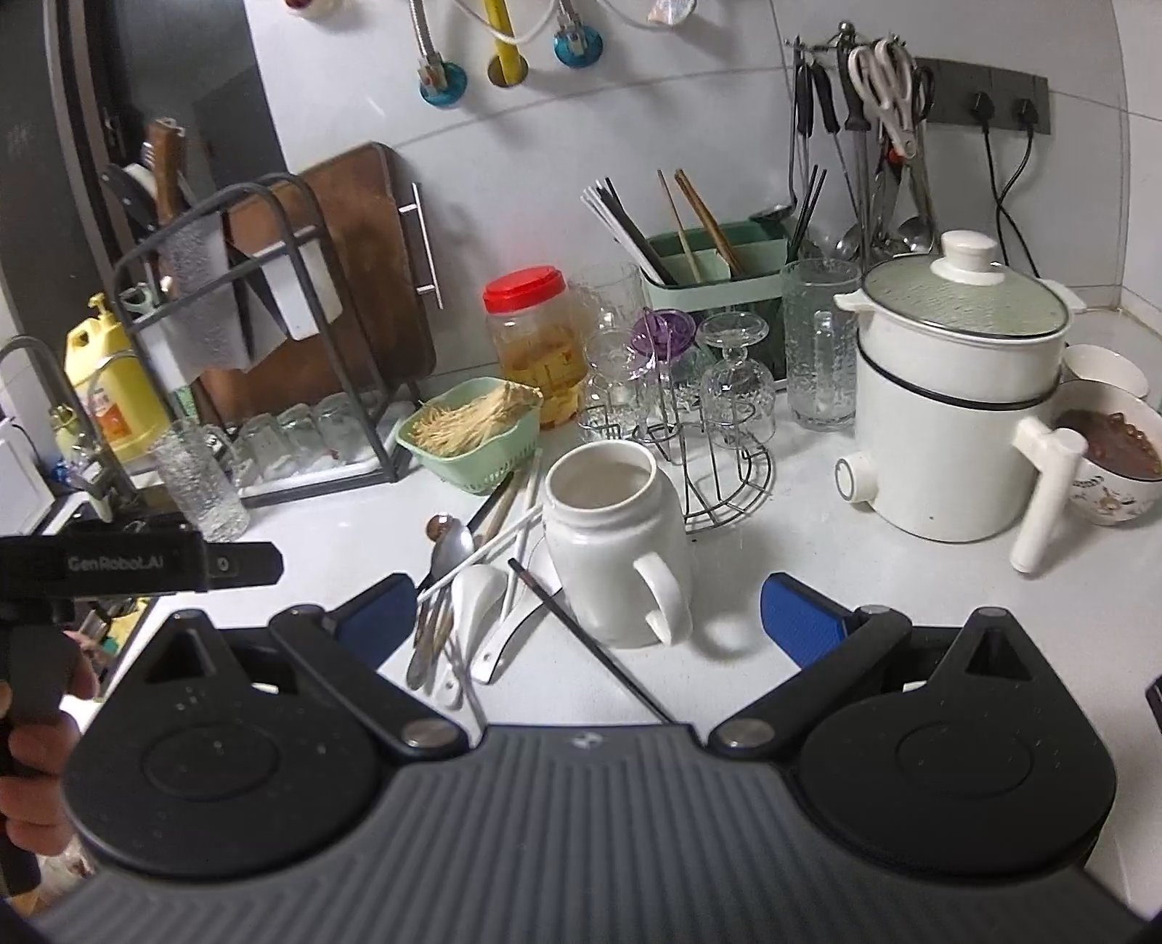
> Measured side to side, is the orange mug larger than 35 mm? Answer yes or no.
I can't see the orange mug here.
